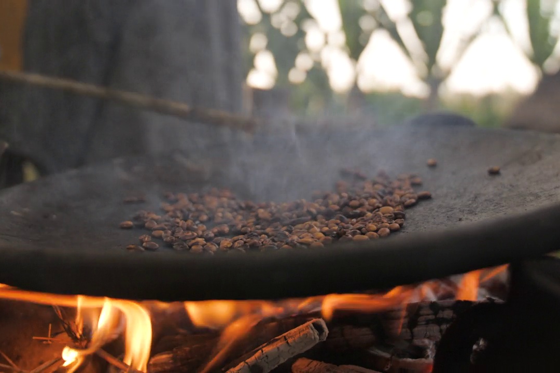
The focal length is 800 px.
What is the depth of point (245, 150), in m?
0.731
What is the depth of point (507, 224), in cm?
41.9
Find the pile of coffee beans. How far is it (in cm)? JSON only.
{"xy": [280, 220], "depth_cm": 56.6}
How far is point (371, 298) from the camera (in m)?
0.484
